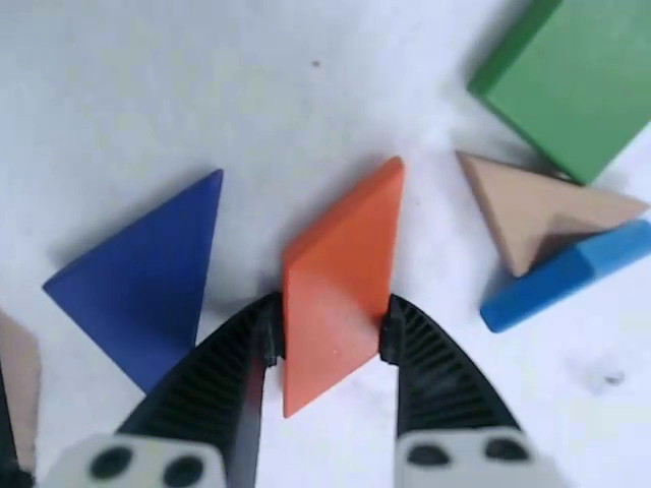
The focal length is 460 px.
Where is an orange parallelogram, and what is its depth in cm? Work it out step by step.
Pixel: (336, 295)
Edge pixels: (281, 280), (388, 293)
Span in pixels = √((388 - 281)² + (293 - 280)²) = 108 px
Real span ≈ 3.0 cm
Depth = focal length · real span / span in pixels = 460 · 3.0 / 108 = 12.8 cm
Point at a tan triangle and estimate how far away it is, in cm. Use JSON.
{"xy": [529, 214], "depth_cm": 12.2}
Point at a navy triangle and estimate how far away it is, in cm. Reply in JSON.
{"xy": [143, 286], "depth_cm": 12.9}
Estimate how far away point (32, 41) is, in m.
0.097
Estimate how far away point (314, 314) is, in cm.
13.1
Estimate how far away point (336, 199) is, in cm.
12.3
